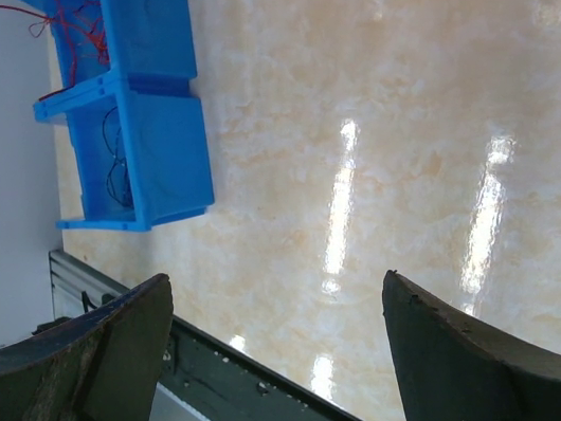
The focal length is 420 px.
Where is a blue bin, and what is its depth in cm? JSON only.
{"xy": [130, 112], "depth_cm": 40.8}
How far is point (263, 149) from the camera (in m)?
0.452
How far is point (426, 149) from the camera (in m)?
0.346
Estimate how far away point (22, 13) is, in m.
0.696
